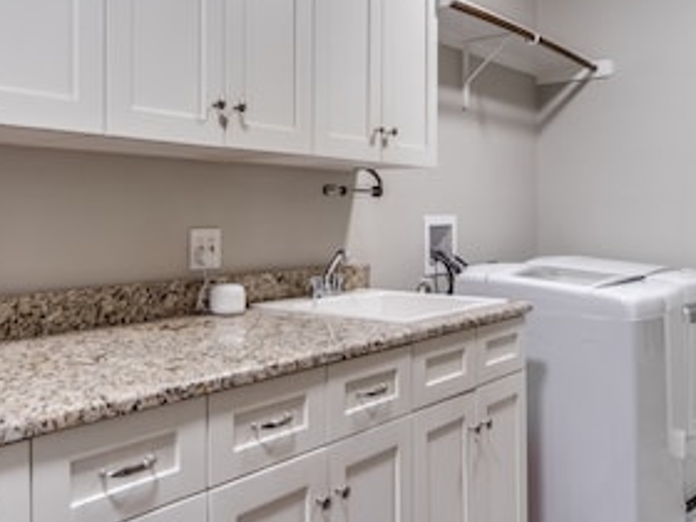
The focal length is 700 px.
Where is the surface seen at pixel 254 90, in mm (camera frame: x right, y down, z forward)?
(-232, -415, 1672)

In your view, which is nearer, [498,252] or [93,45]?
[93,45]

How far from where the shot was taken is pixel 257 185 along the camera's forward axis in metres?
2.15

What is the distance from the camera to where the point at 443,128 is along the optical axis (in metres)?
3.08

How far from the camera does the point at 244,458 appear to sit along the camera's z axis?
126 centimetres

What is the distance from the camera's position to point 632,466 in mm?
2423

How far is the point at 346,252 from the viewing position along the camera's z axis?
2.54 metres

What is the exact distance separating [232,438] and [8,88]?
73 cm

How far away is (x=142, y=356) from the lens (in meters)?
1.31

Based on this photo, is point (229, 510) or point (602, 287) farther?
point (602, 287)

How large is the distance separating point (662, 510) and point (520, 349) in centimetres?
80

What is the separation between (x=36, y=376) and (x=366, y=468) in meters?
0.77

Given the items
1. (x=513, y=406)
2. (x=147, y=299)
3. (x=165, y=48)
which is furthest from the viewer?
(x=513, y=406)

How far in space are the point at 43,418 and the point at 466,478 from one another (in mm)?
1329

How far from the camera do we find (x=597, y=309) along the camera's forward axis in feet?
8.01

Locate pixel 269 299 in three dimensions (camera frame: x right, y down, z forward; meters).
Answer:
(-0.25, 0.12, 2.17)

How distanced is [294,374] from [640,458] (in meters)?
1.51

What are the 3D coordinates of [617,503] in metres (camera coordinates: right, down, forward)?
(0.82, 0.75, 2.45)

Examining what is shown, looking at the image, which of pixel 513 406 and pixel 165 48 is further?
pixel 513 406

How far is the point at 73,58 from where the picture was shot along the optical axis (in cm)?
124

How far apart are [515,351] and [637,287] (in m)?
0.63

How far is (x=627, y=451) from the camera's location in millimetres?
2419

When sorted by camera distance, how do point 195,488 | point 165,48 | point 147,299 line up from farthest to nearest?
1. point 147,299
2. point 165,48
3. point 195,488
